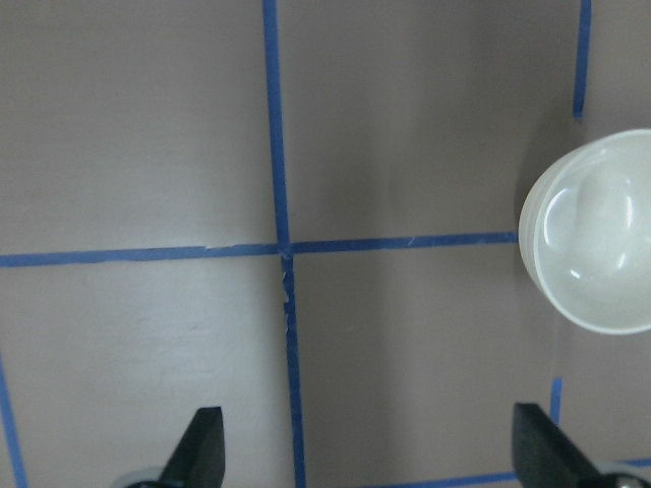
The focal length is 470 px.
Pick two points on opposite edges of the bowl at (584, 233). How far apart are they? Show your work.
Real size ≈ 13.1 cm
Opposite edges: (584, 145), (584, 326)
Size in pixels = 326 − 145 = 181 px
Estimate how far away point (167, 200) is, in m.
0.367
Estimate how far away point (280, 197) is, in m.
0.375
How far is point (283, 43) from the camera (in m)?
0.350
